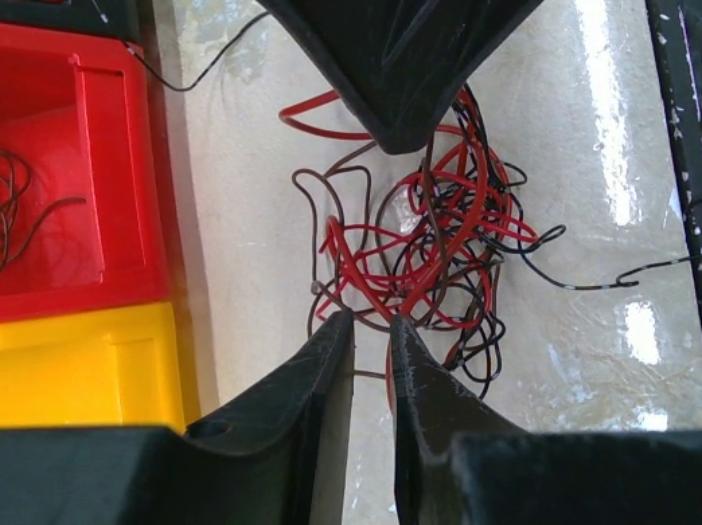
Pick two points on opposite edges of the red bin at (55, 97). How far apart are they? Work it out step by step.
True size ≈ 12.0 cm
Edges: (65, 32), (65, 313)
Apparent size = 313 − 32 = 281 px
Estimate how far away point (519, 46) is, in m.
0.232
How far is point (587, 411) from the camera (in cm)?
22.5
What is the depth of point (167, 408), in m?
0.235
